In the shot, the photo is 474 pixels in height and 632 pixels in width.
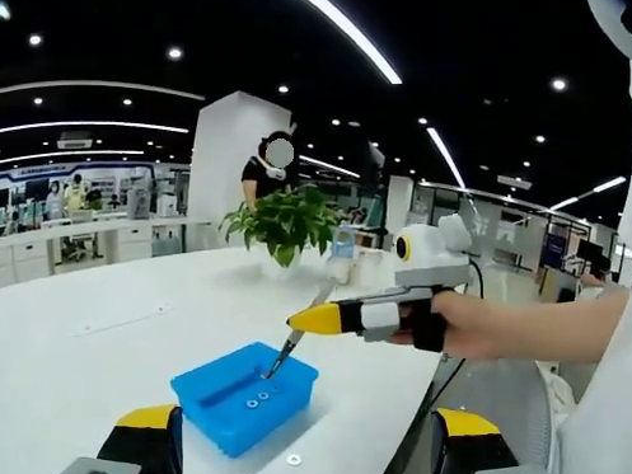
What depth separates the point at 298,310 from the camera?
0.67 metres

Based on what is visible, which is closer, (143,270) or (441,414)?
(441,414)

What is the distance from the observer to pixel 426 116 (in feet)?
10.91

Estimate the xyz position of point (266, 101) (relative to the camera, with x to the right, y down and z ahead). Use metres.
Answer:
(-0.667, -1.930, 3.369)

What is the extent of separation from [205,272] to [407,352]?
735 mm

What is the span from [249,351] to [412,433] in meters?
0.28

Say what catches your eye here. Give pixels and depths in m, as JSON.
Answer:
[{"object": "loose washer", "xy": [293, 460], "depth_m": 0.221}, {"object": "container", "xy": [221, 416], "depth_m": 0.271}]

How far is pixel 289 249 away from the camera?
0.85 meters

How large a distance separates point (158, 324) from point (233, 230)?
0.42m

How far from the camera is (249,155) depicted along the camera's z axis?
10.852 ft

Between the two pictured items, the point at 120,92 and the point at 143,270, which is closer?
the point at 143,270

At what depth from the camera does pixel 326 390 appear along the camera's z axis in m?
0.36

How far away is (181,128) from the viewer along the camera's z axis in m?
4.47

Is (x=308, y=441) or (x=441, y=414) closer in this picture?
(x=441, y=414)

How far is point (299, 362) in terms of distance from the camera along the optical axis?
347mm

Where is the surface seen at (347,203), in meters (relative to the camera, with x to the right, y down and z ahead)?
(0.638, -0.673, 5.367)

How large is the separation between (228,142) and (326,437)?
337.8 centimetres

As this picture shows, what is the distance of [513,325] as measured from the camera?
0.631 ft
